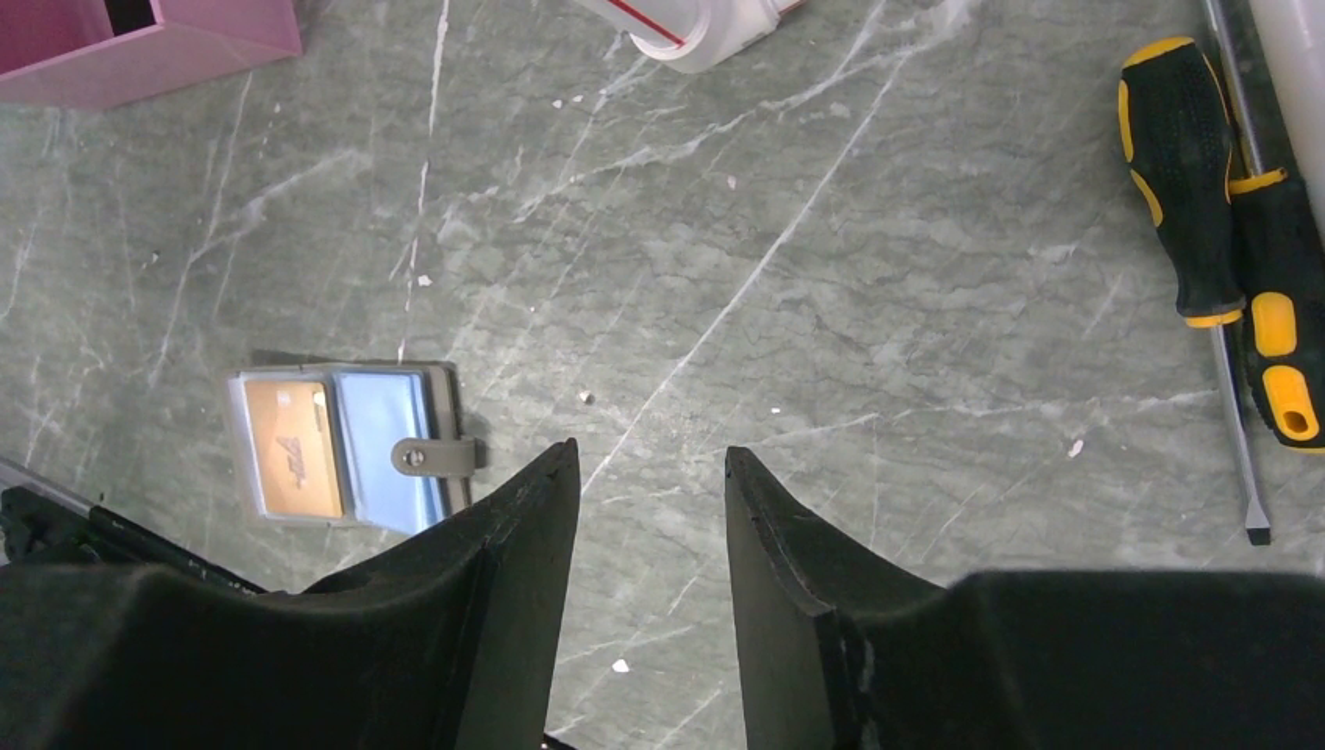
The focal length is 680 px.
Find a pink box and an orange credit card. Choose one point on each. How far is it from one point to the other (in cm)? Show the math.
Pink box: at (191, 39), depth ~ 32.3 cm
Orange credit card: at (288, 402), depth ~ 39.9 cm
Gap across the image ~ 17.8 cm
Depth gap = 39.9 - 32.3 = 7.6 cm
Total distance = sqrt(gap across the image**2 + depth gap**2) = sqrt(17.8**2 + 7.6**2) = 19.4 cm
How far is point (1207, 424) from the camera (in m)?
0.270
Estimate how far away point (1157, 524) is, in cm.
28.5
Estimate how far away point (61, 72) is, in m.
0.339
